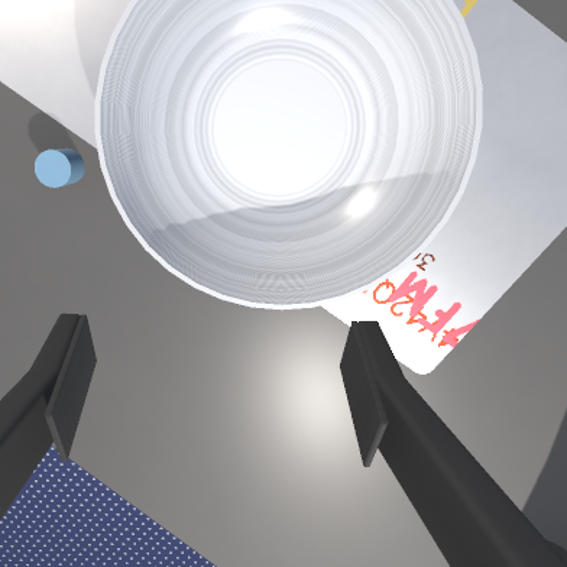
sideways move needed to align with the cylinder near (60, 167)? Tell me briefly.

My estimate is 10.1 centimetres left.

Identify whether the bowl near (288, 110) is left or right of the gripper in the image. Tell me briefly.

Right.

For alignment with the surface at (350, 109), is a left correction of the hand required? Answer yes or no.

No.

